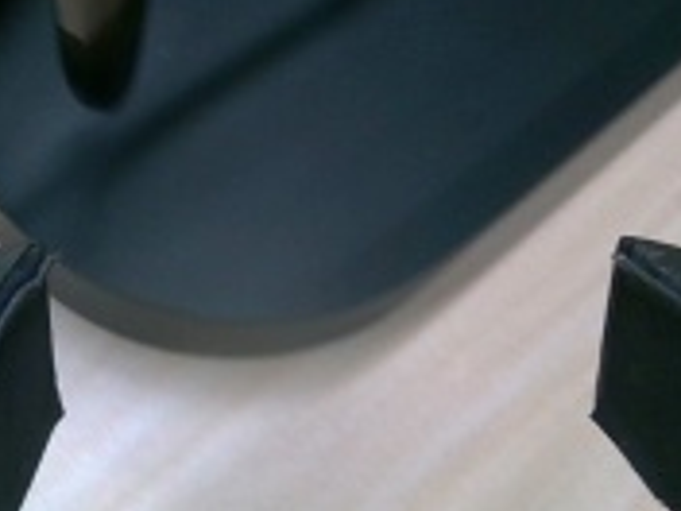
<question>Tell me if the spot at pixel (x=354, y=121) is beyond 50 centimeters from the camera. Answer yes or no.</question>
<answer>No.</answer>
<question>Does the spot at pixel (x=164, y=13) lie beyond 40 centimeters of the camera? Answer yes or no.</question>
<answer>No.</answer>
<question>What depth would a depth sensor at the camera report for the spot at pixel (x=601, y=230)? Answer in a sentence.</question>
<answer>It's about 25.4 centimeters away.</answer>
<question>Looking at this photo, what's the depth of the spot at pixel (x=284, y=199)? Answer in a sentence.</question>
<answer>It's roughly 23.2 centimeters from the lens.</answer>
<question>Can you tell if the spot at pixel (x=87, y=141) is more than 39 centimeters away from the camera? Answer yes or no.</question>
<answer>No.</answer>
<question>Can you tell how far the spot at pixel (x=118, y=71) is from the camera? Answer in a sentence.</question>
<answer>The spot at pixel (x=118, y=71) sits about 19.4 centimeters away.</answer>
